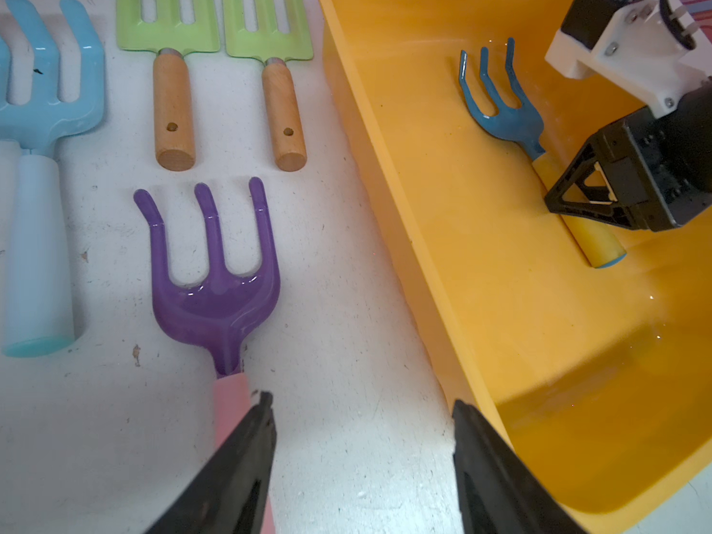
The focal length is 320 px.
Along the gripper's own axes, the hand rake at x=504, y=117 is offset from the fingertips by 5 inches right, 2 inches up and 10 inches forward.
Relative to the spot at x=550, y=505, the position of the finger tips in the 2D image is higher.
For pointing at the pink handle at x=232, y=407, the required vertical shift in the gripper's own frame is down.
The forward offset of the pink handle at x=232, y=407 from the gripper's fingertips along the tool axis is 2 inches.
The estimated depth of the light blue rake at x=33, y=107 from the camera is 8 inches.
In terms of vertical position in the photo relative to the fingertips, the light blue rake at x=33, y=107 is further up.
